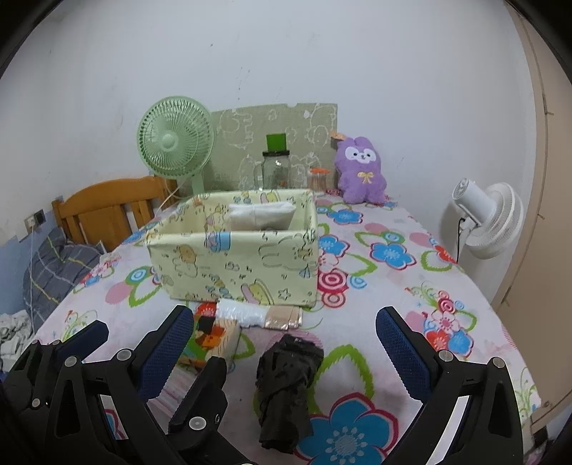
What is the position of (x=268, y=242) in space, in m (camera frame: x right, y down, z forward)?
(-0.015, -0.002, 0.205)

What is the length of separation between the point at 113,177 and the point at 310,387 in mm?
1004

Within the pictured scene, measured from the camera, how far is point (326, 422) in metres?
0.130

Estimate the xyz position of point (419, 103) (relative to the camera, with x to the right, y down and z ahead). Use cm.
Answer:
(45.0, -47.0, 51.8)

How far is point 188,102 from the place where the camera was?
39.6 centimetres

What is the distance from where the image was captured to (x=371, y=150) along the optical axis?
56.3 centimetres

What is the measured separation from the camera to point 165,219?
260mm

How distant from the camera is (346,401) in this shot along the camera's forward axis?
0.145m

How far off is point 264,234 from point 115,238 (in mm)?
978

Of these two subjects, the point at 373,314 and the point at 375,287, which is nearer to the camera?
the point at 373,314

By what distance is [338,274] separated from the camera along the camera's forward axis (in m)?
0.300

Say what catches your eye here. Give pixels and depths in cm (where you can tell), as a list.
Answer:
- fabric storage box (236,261): 22.0 cm
- crumpled black cloth (286,386): 12.9 cm
- flowered tablecloth (394,301)

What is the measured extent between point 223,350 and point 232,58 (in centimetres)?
76.1

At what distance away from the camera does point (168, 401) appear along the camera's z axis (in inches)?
5.54

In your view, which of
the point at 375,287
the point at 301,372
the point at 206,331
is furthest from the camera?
the point at 375,287

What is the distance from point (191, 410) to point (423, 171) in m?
0.835

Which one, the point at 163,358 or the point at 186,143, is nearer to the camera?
the point at 163,358

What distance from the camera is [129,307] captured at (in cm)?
25.0
